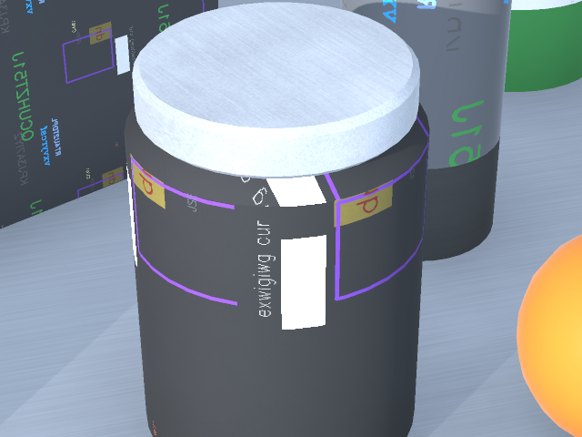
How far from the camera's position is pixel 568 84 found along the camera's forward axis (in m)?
0.654

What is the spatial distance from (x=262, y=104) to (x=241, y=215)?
0.096 ft

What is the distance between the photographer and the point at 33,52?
0.532 m

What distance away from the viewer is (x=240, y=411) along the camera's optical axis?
41.2 centimetres

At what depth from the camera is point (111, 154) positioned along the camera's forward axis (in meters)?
0.577

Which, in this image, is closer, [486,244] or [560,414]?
[560,414]

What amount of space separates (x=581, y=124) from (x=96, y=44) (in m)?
0.213

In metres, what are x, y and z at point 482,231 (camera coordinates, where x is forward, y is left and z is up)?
(0.546, -0.072, -0.005)

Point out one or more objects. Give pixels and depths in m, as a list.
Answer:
- jar (277, 223): 0.375 m

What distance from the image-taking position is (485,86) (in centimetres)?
50.8

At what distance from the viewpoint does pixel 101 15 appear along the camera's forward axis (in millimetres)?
544

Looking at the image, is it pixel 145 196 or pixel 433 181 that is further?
pixel 433 181

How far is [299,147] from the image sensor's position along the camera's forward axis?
36.7 centimetres

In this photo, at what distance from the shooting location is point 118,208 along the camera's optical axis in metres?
0.570

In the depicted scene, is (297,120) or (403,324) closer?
(297,120)

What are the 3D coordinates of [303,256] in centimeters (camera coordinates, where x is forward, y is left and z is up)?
(38.1, -0.3, -1.0)

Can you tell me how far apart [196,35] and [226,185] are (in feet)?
0.185

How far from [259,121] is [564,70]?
0.312 metres
